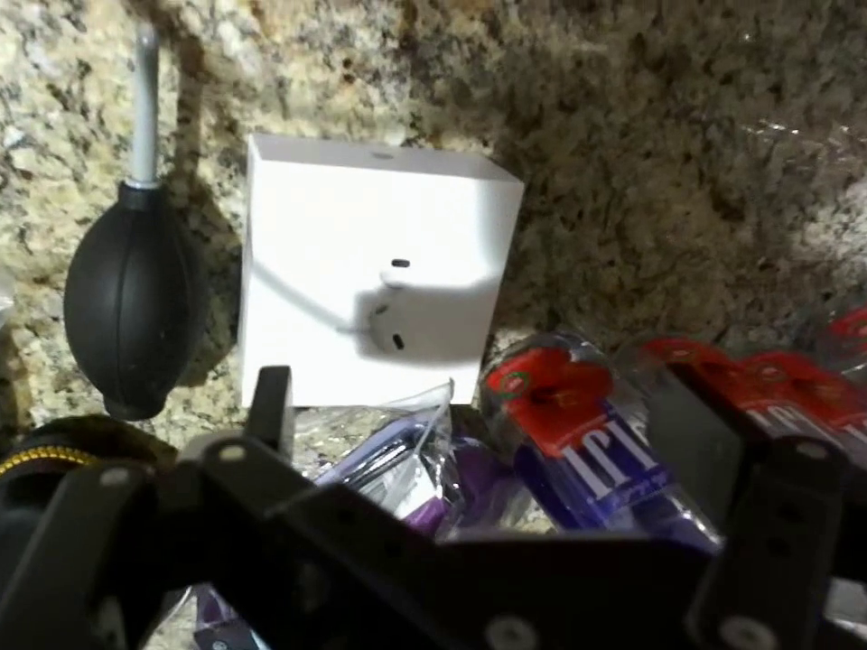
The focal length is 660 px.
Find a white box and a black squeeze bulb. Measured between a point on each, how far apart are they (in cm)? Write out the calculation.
White box: pixel (367, 262), depth ≈ 24.9 cm
Black squeeze bulb: pixel (132, 298), depth ≈ 23.8 cm
Offset in the image plane ≈ 8.6 cm
Depth offset = 24.9 − 23.8 = 1.1 cm
Total distance = √(offset in the image plane² + depth offset²) = √(8.6² + 1.1²) = 8.7 cm
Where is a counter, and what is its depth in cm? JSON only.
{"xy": [629, 116], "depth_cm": 29.8}
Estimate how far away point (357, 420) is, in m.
0.34
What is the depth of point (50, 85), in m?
0.24
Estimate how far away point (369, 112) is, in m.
0.27
